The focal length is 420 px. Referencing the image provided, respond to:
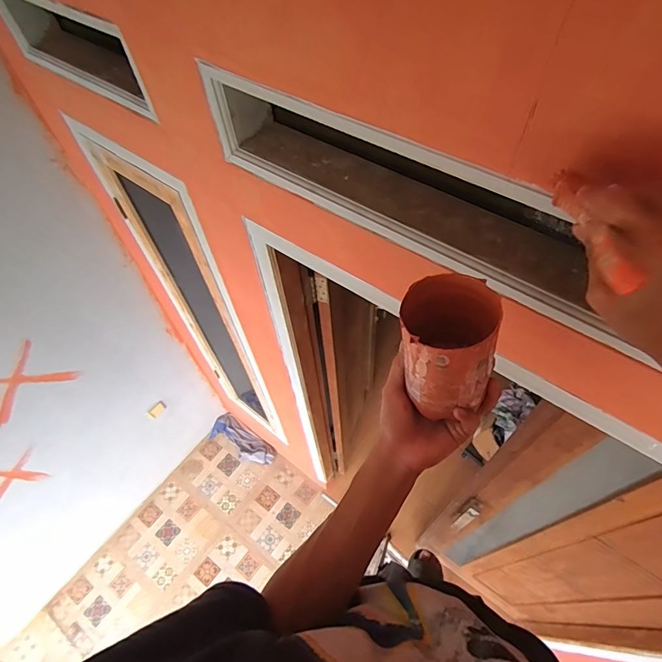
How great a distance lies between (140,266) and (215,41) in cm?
116.2

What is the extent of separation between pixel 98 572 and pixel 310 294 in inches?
84.30

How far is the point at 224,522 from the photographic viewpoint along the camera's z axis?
2.280 metres

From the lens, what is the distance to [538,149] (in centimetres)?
39.3

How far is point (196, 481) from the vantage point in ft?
7.970

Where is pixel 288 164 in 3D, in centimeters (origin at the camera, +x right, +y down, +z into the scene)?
(-6.4, -25.2, 65.7)

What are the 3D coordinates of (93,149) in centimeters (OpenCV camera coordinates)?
(-58.6, -44.6, 106.5)

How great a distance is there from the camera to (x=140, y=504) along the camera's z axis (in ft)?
7.721

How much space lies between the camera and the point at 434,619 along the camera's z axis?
0.365 metres

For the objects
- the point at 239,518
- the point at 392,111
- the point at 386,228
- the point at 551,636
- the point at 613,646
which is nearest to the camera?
the point at 392,111

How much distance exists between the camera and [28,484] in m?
1.793

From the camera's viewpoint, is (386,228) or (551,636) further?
(551,636)

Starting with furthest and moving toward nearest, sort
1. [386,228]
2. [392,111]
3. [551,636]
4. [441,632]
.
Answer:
1. [551,636]
2. [386,228]
3. [392,111]
4. [441,632]

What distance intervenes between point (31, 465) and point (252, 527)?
112.5 centimetres

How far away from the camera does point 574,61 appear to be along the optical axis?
337mm

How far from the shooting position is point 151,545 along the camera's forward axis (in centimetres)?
222.7

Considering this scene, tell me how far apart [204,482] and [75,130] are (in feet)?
6.362

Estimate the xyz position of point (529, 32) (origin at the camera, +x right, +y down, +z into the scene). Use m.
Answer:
(0.151, -0.226, 0.334)

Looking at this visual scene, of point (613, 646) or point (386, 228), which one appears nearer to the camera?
point (386, 228)

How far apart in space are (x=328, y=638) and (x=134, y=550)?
240.4 centimetres

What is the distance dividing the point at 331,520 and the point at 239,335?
1.099 m

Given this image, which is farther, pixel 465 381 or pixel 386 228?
pixel 386 228

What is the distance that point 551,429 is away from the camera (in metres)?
0.793
